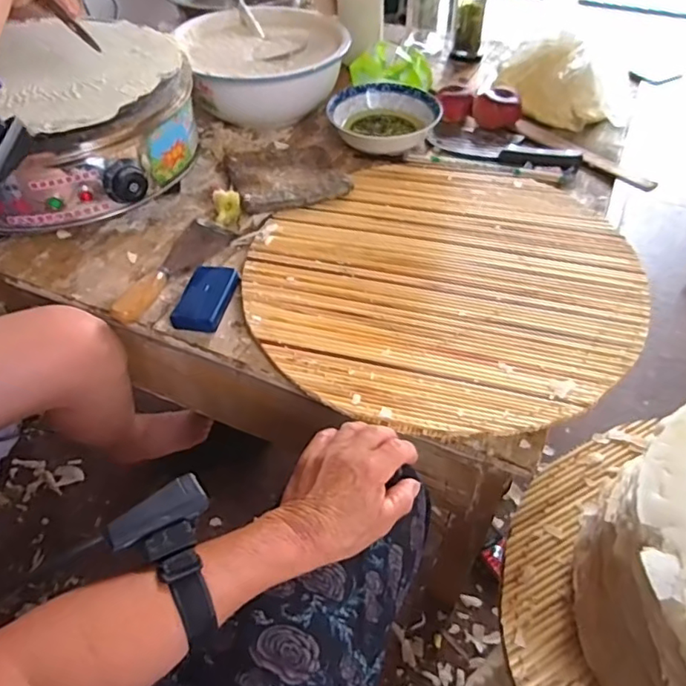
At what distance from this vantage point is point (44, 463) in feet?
3.544

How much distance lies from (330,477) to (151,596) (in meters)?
0.156

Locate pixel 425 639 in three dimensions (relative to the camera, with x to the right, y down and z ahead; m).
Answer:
(0.125, 0.449, 0.842)

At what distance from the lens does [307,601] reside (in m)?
0.436

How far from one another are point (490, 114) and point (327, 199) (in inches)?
13.38

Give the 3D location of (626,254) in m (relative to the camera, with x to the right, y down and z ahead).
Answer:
(0.337, -0.105, 0.660)

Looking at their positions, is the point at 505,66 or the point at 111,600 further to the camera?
the point at 505,66

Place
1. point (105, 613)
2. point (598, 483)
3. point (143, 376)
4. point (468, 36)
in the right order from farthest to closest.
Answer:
point (468, 36) > point (143, 376) > point (598, 483) > point (105, 613)

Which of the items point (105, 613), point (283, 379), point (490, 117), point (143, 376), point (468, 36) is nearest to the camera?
point (105, 613)

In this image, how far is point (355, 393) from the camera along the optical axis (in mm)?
539

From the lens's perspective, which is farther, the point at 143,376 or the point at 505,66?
the point at 505,66

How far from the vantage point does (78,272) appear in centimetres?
69.9

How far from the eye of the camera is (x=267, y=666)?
41.1 cm

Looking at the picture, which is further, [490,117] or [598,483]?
[490,117]

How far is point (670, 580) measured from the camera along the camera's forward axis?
42.2 centimetres

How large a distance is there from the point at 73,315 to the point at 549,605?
60.2 cm

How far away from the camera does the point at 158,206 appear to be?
2.589 ft

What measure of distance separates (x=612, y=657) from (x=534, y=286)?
0.377m

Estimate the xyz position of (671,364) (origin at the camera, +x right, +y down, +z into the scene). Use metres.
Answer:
(0.672, 0.045, 1.138)

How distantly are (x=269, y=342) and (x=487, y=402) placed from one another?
0.230 meters

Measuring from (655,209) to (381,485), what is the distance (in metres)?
1.439

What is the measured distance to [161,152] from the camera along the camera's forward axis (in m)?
0.735

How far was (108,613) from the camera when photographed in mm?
342
